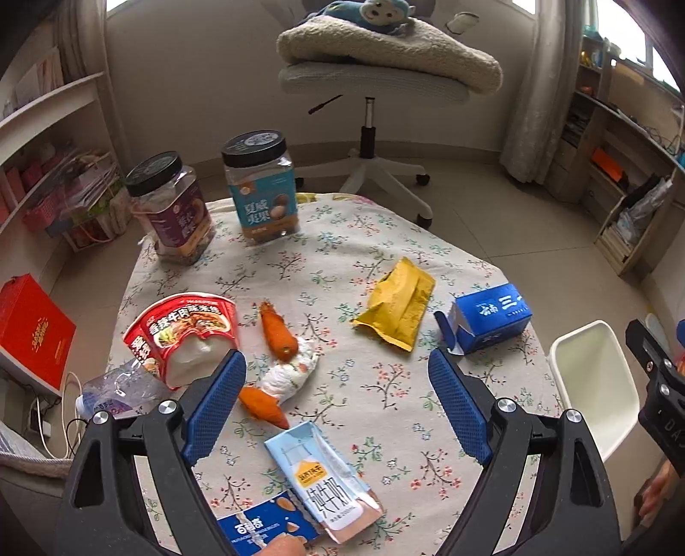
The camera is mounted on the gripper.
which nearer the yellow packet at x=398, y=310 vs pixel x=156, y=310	pixel x=156, y=310
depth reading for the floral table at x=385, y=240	0.42 m
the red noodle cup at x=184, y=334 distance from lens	0.21 m
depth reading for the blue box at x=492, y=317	0.28 m
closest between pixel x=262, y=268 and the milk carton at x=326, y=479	the milk carton at x=326, y=479
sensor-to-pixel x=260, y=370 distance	0.28 m
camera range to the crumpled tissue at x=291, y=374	0.25 m
